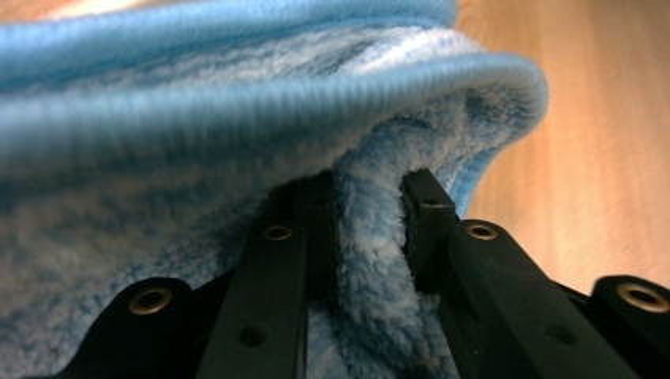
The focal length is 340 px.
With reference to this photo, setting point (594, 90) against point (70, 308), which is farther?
point (594, 90)

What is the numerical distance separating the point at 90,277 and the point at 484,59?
0.115m

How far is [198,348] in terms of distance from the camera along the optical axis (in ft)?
0.204

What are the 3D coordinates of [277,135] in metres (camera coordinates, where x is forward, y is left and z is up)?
(0.078, 0.013, 0.012)

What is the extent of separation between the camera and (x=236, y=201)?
0.300ft

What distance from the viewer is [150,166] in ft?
0.236

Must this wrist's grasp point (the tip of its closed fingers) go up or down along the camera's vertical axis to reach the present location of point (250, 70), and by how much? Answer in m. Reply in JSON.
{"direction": "up", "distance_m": 0.034}

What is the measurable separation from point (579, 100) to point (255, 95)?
0.155 m

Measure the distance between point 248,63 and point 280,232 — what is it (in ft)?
0.155

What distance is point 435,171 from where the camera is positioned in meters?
0.105

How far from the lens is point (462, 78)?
0.277 ft

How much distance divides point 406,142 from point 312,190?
2.9cm

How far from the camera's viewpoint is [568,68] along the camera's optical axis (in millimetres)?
166

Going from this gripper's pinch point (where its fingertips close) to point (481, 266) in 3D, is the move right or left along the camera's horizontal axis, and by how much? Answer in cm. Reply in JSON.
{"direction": "right", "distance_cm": 1.8}

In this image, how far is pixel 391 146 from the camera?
3.61 inches

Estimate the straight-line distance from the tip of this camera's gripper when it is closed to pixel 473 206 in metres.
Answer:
0.043

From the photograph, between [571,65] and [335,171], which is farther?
[571,65]

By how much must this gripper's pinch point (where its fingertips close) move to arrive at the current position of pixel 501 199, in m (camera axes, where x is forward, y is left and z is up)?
(0.021, -0.054, -0.002)

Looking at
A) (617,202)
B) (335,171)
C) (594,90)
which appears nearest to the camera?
(335,171)

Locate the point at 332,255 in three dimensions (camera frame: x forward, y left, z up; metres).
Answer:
(0.083, 0.001, -0.016)

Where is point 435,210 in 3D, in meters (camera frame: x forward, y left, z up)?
(0.077, -0.023, -0.005)

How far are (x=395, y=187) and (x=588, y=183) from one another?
94 millimetres

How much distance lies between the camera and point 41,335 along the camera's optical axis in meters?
0.088

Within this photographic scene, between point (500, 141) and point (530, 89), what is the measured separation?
20 mm

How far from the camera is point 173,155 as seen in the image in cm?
7.2

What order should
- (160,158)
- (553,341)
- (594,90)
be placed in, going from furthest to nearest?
(594,90) > (160,158) > (553,341)

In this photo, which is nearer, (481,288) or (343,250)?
(481,288)
